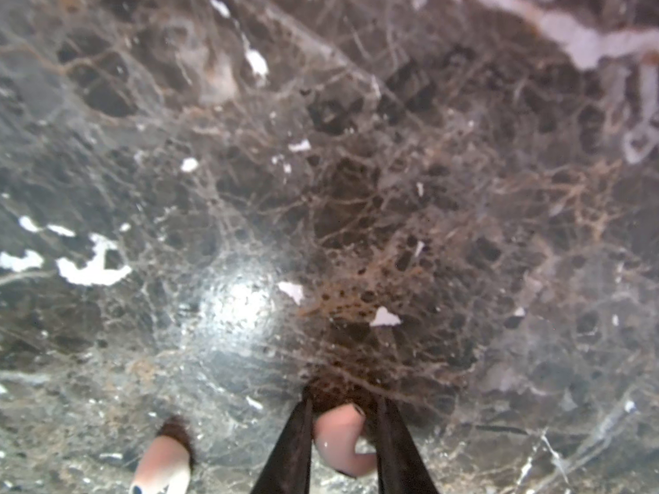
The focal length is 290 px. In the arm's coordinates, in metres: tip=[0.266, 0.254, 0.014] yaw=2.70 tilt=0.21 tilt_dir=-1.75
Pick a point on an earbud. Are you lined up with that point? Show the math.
Earbud: pixel (341, 440)
Going straight down, the gripper lands at: (339, 416)
Offset right in the image ≈ 0.001 m
Offset up in the image ≈ -0.003 m
Image right, in the arm's axes = (cos(yaw), sin(yaw)) = (cos(2.70), sin(2.70)) = (-0.904, 0.427)
Image up, in the arm's axes = (-sin(yaw), cos(yaw)) = (-0.427, -0.904)
Move = offset right * image right + offset up * image up = 0.001 * (-0.904, 0.427) + (-0.003) * (-0.427, -0.904) = (0.000, 0.003) m
New position = tip + move = (0.266, 0.254) + (0.000, 0.003) = (0.266, 0.257) m
Distance to move = sqrt(0.000^2 + 0.003^2) = 0.003 m
Lined up (within 0.02 m)? 0.003 < 0.02, so yes
